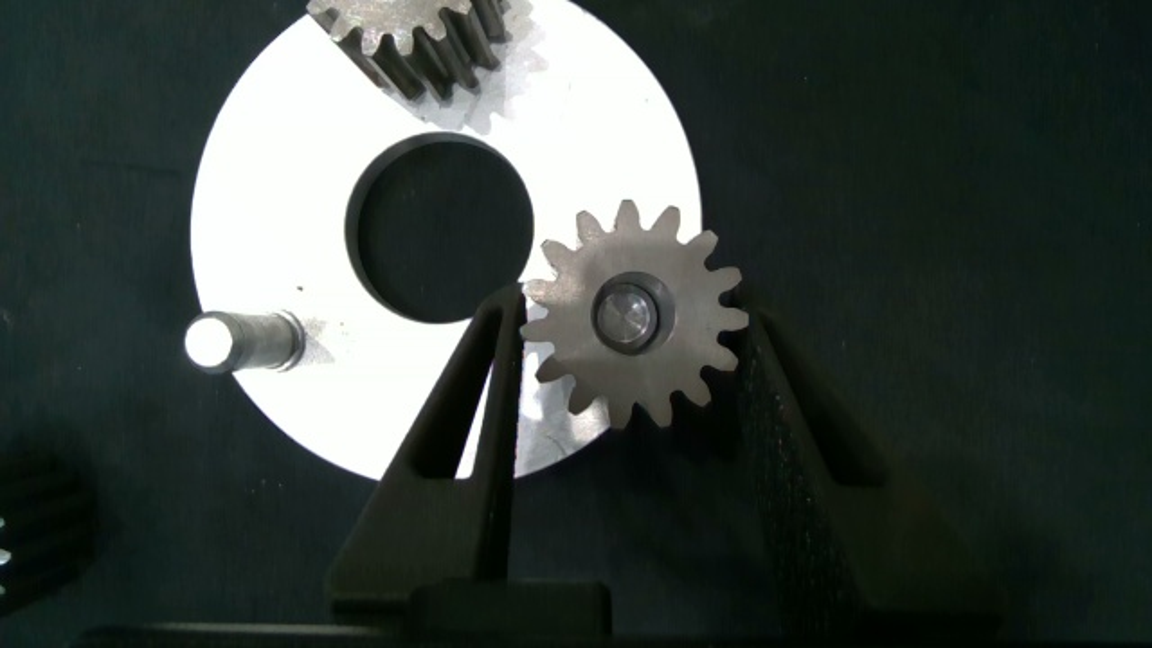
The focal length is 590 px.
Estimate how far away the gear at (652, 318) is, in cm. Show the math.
Actual size ≈ 3.8 cm
Edge pixels: (533, 300), (732, 331)
Apparent size = √((732 - 533)² + (331 - 300)²) = 201 px
Distance = focal length · actual size / apparent size = 590 · 3.8 / 201 = 11.2 cm
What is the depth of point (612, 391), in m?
0.11
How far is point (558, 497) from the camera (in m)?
0.16
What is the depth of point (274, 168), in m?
0.16
